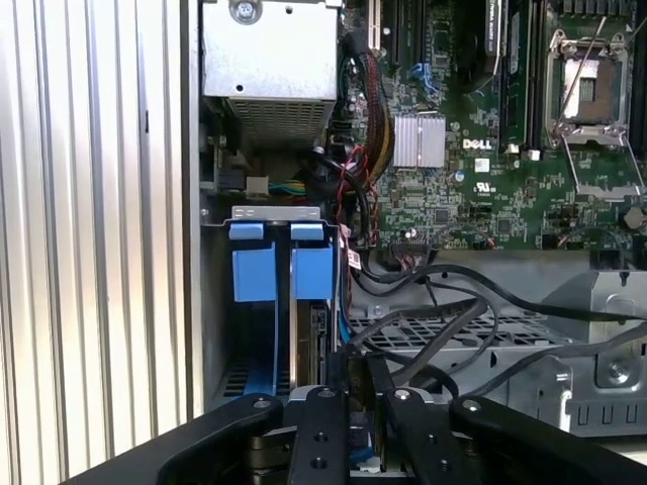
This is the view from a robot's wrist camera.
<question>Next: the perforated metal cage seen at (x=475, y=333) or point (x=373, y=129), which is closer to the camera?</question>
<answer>Point (x=373, y=129) is the nearer one.</answer>
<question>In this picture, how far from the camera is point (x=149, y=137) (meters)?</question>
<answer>The camera is 0.337 m from point (x=149, y=137).</answer>
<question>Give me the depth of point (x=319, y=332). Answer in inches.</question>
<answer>Maybe 8.2 in.</answer>
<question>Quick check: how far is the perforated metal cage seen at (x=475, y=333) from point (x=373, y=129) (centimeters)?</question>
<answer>The distance is about 17.3 cm.</answer>
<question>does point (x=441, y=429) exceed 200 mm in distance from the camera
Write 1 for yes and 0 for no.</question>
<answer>0</answer>
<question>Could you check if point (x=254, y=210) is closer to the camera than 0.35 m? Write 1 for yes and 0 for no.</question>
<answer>1</answer>
